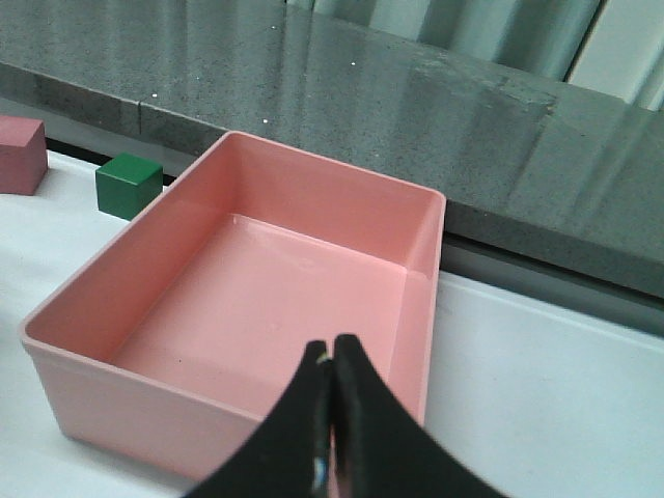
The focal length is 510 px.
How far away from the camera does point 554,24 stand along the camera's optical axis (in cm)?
101.5

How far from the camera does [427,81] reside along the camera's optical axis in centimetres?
86.4

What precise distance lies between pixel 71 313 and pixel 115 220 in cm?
23.0

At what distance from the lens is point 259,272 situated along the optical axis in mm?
517

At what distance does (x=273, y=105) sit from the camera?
0.639 meters

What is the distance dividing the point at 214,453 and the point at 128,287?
153 mm

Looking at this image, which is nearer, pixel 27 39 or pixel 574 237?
pixel 574 237

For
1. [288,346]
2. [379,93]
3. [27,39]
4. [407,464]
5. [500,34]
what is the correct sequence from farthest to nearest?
[500,34] → [379,93] → [27,39] → [288,346] → [407,464]

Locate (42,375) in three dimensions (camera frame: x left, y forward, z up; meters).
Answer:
(0.169, 0.304, -0.081)

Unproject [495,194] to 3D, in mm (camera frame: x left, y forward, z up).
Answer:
(-186, 571, 47)

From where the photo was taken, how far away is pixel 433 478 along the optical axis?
63 millimetres

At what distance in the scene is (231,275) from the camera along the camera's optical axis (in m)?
0.503

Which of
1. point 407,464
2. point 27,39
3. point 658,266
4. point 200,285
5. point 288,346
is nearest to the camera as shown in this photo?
point 407,464

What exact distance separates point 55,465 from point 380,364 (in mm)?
255

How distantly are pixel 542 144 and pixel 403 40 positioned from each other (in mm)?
437

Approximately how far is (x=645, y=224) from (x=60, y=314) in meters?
0.599

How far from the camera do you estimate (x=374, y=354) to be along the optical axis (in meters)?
0.462

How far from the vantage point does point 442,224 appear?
1.604 ft

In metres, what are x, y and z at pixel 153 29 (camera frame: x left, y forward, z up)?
(0.261, 0.765, 0.308)

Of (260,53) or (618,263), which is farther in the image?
(260,53)

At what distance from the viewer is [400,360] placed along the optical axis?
0.420 metres

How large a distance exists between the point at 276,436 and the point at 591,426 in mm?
470
